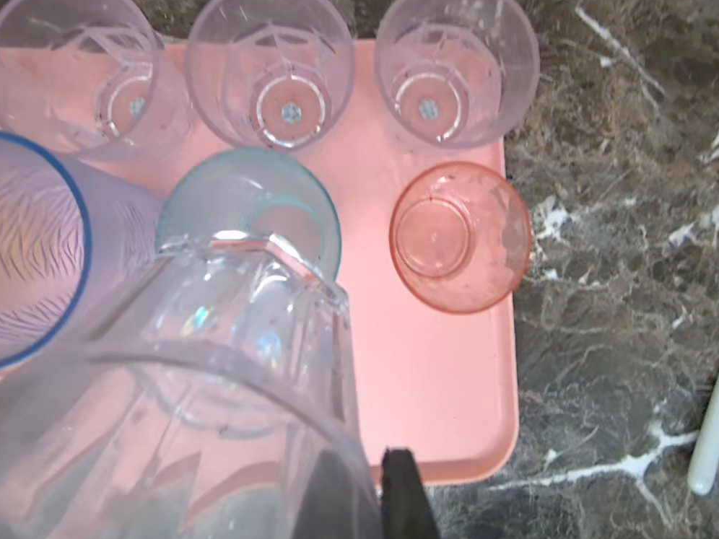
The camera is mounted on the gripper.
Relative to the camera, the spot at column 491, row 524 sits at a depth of 13.5 in.
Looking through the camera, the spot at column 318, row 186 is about 8.2 in away.
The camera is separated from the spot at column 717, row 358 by 13.4 in.
